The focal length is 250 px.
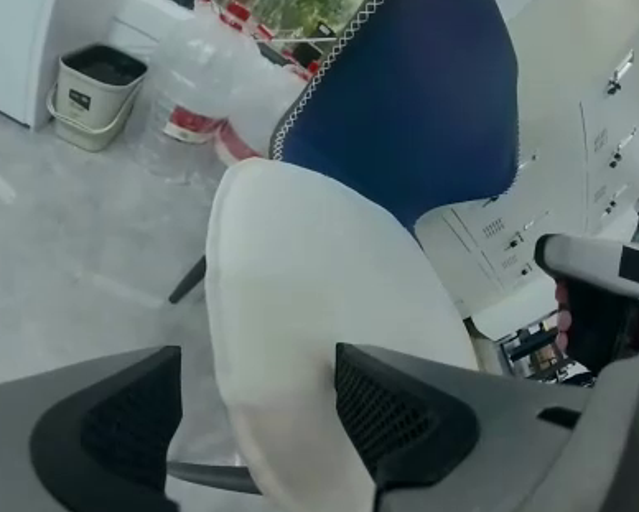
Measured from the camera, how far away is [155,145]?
557 mm

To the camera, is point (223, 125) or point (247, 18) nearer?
point (247, 18)

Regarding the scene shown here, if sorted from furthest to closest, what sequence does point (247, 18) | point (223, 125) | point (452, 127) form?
point (223, 125) → point (247, 18) → point (452, 127)

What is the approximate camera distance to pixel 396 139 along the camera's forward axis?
1.164 ft

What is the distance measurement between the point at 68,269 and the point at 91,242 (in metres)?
0.086

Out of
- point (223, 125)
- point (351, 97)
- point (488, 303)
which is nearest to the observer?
point (351, 97)

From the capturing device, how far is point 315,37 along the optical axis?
2.284 feet

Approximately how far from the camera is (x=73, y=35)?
0.910 feet

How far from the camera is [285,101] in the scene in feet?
1.911

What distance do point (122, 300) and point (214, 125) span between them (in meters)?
0.525

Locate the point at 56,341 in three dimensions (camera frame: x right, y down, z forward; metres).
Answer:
(-0.492, 0.190, 0.313)

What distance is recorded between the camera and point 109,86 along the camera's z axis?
1.207 ft

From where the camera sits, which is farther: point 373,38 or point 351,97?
point 351,97

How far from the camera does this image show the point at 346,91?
0.901 ft

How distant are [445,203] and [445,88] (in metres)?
0.251

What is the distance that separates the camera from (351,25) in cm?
19.8

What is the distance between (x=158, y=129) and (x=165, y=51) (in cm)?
21.0

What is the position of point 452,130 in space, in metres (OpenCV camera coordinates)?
(0.220, -0.191, 0.362)

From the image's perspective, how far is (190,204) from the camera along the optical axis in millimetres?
686

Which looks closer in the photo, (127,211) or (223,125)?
(127,211)

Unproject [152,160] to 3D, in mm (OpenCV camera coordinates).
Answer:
(-484, -279, 590)

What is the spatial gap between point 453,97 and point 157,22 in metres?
0.852

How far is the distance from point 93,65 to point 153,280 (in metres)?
0.696
